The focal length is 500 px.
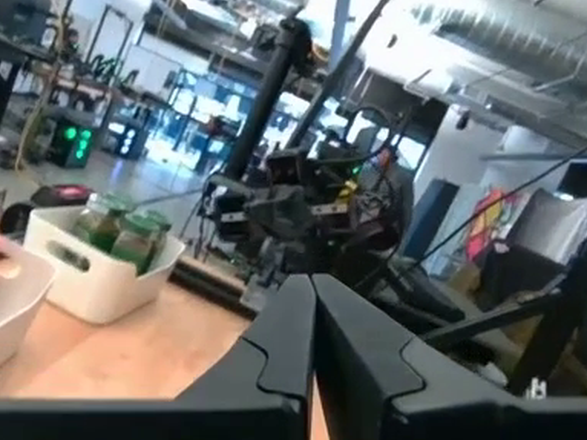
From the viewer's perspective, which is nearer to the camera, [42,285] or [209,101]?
[42,285]

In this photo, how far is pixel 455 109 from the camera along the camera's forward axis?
17.302 feet

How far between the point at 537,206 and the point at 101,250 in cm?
506.5

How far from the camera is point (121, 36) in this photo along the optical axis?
4.830 meters

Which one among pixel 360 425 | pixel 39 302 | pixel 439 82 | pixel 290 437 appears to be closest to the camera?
pixel 290 437

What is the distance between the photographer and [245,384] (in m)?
0.061

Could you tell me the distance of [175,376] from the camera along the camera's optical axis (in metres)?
0.509

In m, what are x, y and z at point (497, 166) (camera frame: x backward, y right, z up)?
(-5.339, 2.118, 0.562)

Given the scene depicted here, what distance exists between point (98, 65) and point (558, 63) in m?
4.091

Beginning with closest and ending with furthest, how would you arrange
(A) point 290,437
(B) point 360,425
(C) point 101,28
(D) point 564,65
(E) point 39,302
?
(A) point 290,437, (B) point 360,425, (E) point 39,302, (D) point 564,65, (C) point 101,28

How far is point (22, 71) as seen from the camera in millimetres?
4309

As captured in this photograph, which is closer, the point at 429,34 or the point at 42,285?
the point at 42,285

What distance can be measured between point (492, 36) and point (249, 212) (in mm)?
4009

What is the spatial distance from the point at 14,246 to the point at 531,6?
4320 millimetres

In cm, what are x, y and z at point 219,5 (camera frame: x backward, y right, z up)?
(-511.0, -77.3, 223.7)

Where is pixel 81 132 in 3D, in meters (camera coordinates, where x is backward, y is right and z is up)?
(-4.506, -1.982, 0.817)

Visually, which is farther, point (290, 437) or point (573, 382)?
point (573, 382)

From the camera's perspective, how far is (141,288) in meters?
0.591

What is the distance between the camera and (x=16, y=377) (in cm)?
39.2

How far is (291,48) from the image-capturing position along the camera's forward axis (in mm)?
1226

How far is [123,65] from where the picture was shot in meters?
4.858

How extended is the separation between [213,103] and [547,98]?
3.306 meters

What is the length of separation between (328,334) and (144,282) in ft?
1.776
